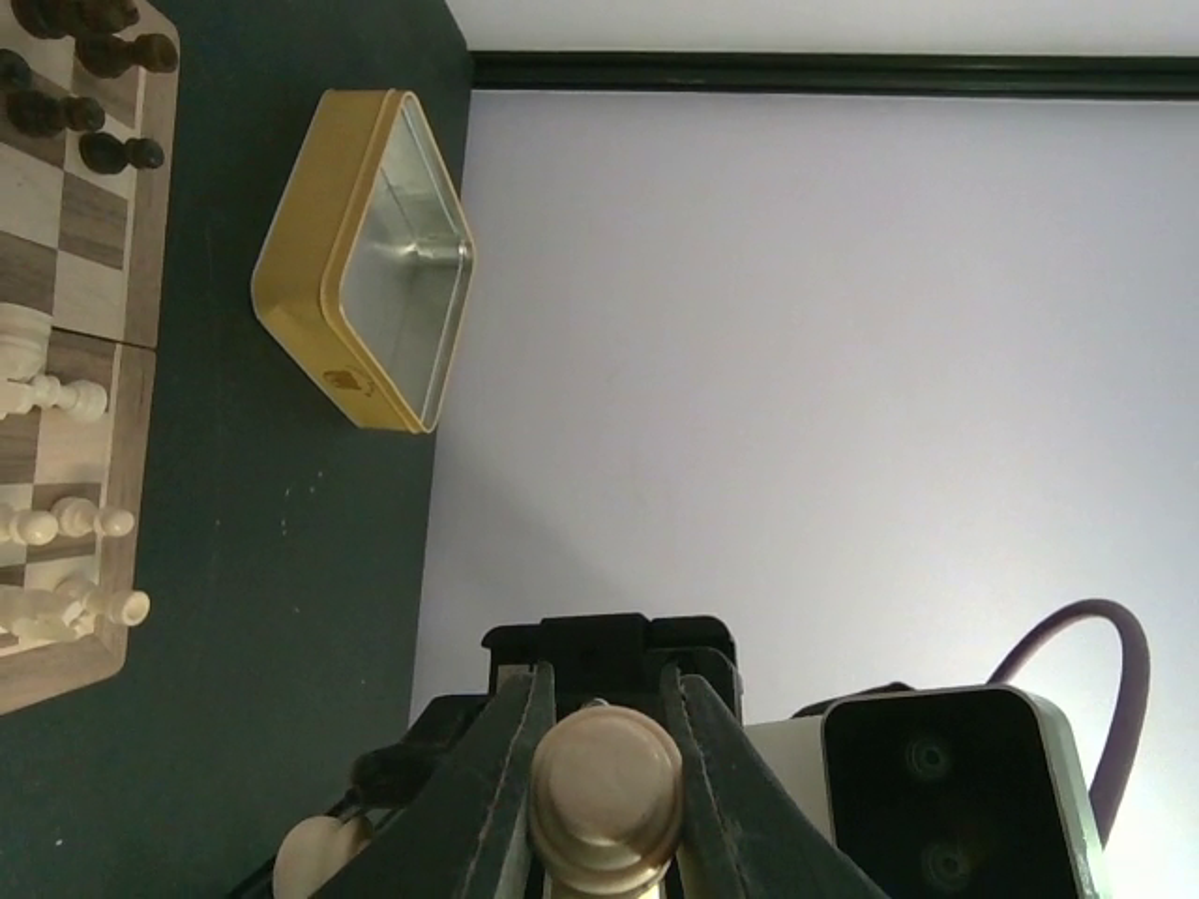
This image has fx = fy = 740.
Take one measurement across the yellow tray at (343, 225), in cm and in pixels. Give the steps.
Physical size ≈ 21.3 cm
Opposite edges: (332, 399), (409, 92)
Apparent size = sqrt((409 - 332)^2 + (399 - 92)^2) = 317 px
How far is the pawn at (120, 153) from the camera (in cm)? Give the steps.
Physical size ≈ 3.0 cm
Opposite edges: (81, 153), (163, 153)
Apparent size = 163 - 81 = 82 px
Depth = focal length * physical size / apparent size = 740 * 3.0 / 82 = 27.1 cm
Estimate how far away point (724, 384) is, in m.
0.758
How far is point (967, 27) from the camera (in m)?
0.686
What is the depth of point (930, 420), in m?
0.728
